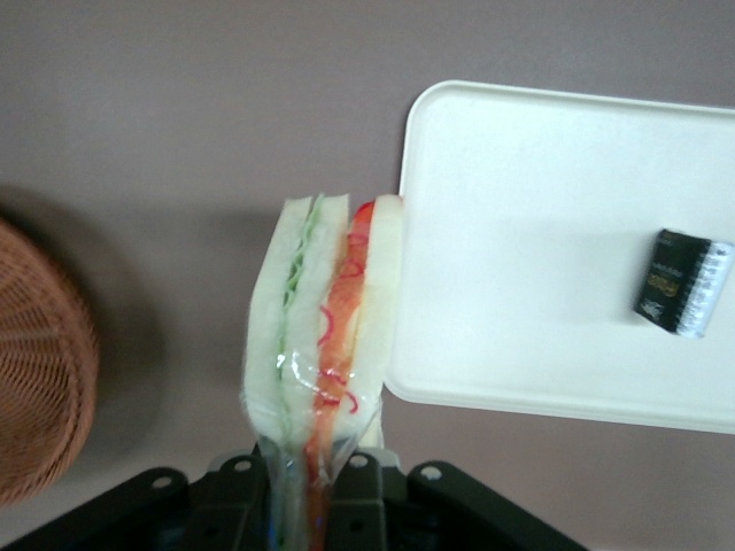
Input: Distance, the spot at (257, 35) to the spot at (378, 342) in meters? Round it.
Output: Approx. 0.30 m.
Input: the spot at (283, 341) or the spot at (461, 319) nearer to camera
Output: The spot at (283, 341).
Input: Camera distance of the spot at (257, 35) in meters? Round it.
Output: Approx. 0.34 m.
